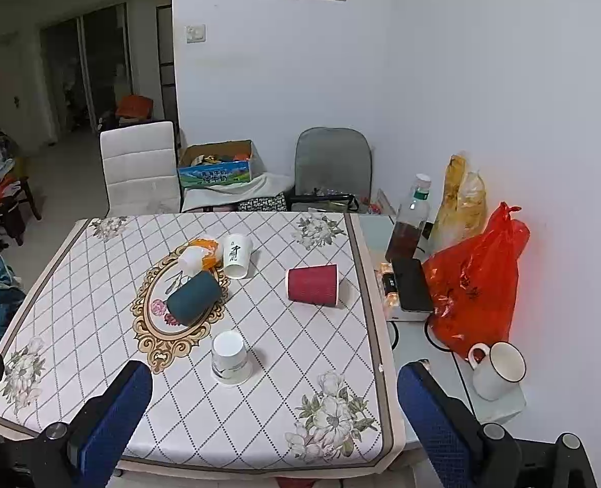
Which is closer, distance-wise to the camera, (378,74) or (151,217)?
(151,217)

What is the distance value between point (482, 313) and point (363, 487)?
851mm

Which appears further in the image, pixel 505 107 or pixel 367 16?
pixel 367 16

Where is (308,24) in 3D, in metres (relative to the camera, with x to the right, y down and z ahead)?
(0.063, -1.019, 1.191)

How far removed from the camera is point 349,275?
0.741 meters

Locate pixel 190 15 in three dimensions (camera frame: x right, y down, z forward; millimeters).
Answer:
(-466, -1071, 1091)

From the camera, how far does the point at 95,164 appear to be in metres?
2.969

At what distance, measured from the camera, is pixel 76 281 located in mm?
651

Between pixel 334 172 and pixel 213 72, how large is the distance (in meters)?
0.789

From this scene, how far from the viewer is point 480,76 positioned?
0.624m

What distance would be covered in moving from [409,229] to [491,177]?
25.3 cm

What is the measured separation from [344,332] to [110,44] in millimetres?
4997

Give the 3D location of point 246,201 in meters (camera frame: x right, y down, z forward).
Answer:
(-0.242, -0.197, 1.410)

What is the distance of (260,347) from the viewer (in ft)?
1.840

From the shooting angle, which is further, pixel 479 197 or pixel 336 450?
pixel 479 197

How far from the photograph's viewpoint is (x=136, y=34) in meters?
3.130

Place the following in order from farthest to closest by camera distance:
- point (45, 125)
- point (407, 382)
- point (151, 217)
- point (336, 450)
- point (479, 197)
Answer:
point (45, 125), point (151, 217), point (479, 197), point (336, 450), point (407, 382)

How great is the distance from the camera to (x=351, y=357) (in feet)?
1.830

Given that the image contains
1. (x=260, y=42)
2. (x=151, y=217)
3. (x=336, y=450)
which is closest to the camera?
(x=336, y=450)

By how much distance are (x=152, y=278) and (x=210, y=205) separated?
0.755 m

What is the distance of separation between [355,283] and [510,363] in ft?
1.309

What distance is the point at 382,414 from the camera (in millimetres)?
463

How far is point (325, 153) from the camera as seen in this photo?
1.548 metres
